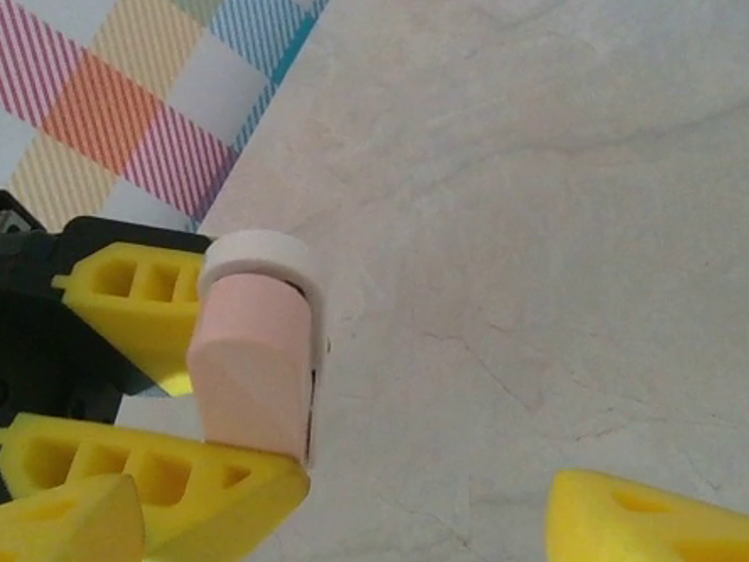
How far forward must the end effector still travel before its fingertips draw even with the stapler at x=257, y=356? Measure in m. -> 0.034 meters ahead.
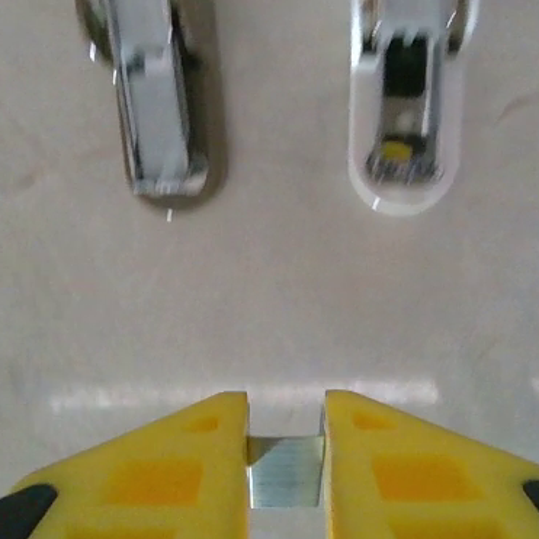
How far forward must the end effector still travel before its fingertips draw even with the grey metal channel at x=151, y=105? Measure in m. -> 0.070 meters ahead.
